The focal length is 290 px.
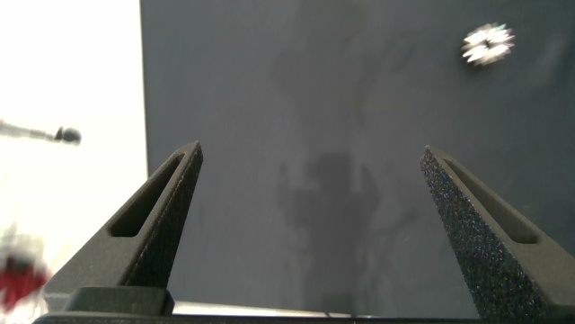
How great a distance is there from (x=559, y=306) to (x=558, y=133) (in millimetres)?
378

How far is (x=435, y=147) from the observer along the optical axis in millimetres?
357

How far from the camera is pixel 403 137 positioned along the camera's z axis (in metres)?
0.363

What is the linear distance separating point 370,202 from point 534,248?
0.995 ft

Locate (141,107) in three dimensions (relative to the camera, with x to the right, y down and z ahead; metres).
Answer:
(-0.209, -0.077, 0.416)

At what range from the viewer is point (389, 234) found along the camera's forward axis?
37.1cm

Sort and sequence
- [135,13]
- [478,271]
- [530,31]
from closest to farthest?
[478,271]
[530,31]
[135,13]

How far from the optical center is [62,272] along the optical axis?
66mm

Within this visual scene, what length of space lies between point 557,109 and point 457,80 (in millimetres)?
114

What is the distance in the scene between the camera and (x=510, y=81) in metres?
0.340

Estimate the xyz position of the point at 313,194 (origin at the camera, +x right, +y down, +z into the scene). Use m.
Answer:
(0.034, 0.044, 0.385)

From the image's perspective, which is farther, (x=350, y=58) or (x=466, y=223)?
(x=350, y=58)

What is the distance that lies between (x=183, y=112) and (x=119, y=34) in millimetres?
151

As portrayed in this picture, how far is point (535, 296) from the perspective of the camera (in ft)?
0.214

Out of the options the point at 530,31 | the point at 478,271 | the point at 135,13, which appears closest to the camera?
the point at 478,271

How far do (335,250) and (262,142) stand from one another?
172mm

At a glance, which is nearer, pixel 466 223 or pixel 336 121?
pixel 466 223

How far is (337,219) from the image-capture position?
381 millimetres

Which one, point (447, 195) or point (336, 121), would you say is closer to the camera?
point (447, 195)

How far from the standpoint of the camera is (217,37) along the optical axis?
394mm

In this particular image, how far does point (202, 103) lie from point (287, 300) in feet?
0.964

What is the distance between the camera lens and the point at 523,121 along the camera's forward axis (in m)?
0.340

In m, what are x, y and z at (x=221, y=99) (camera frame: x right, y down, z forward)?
(-0.090, -0.085, 0.397)
